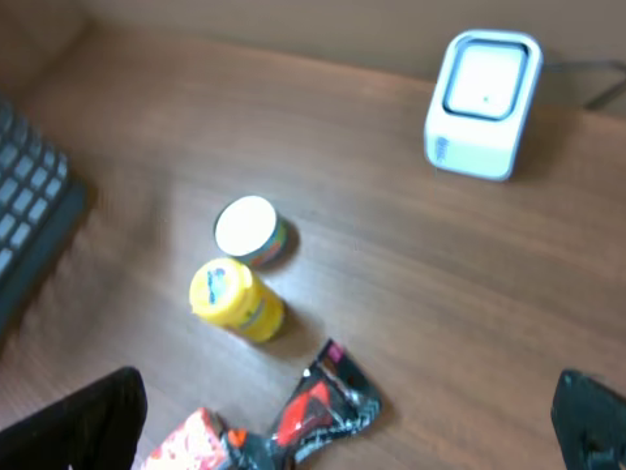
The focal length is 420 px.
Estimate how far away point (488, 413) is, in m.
0.349
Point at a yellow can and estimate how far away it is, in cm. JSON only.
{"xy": [232, 299], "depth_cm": 34.8}
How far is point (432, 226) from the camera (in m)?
0.440
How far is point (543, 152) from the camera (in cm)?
45.0
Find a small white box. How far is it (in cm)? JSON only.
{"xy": [491, 69], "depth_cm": 41.3}
